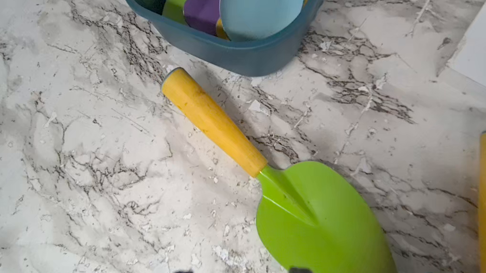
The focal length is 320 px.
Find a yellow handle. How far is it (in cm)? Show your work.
Position in the image: (183, 90)
Edge pixels: (167, 75), (261, 170)
Span in pixels = √((261 - 167)² + (170 - 75)²) = 134 px
Real span ≈ 9.8 cm
Depth = focal length × real span / span in pixels = 320 × 9.8 / 134 = 23.4 cm
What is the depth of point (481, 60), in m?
0.238
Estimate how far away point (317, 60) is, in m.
0.279
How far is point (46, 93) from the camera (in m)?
0.320
